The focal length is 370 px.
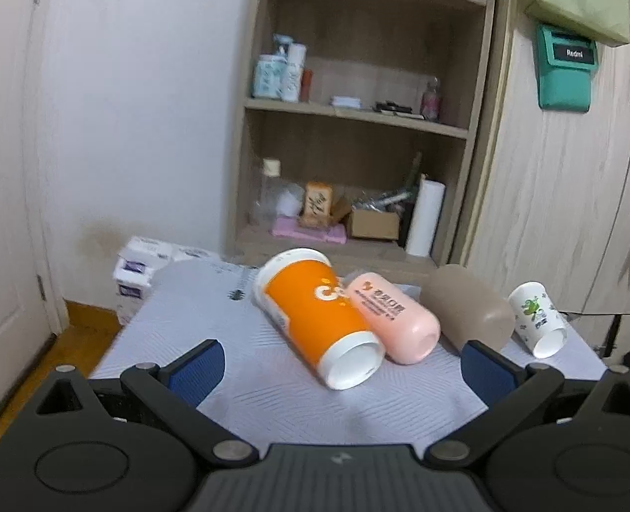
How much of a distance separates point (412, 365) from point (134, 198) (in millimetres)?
1085

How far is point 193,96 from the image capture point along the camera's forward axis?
99.2 cm

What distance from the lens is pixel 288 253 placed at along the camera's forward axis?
0.377 m

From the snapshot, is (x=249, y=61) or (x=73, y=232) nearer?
(x=249, y=61)

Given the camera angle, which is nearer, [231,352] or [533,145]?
[231,352]

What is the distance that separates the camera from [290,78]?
0.684 metres

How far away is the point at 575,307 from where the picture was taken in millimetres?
741

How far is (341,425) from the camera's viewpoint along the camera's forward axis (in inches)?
10.76

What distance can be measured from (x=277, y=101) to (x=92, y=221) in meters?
0.892

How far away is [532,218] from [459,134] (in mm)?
231

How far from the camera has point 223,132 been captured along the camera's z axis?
40.54 inches

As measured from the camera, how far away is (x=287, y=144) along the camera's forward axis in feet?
3.152

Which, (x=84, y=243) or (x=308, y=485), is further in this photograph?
(x=84, y=243)

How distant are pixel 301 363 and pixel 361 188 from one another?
0.730 m

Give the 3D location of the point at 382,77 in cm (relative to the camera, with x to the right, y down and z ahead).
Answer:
(17.2, -46.9, 87.5)

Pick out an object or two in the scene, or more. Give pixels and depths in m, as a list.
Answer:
- pink cup (394, 317): 0.341 m
- orange cup (312, 315): 0.320 m
- beige cup (471, 306): 0.355 m
- desk (185, 308): 0.396 m

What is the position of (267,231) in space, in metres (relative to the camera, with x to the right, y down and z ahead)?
(-0.113, -0.059, 0.870)

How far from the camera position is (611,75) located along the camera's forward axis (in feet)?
1.707
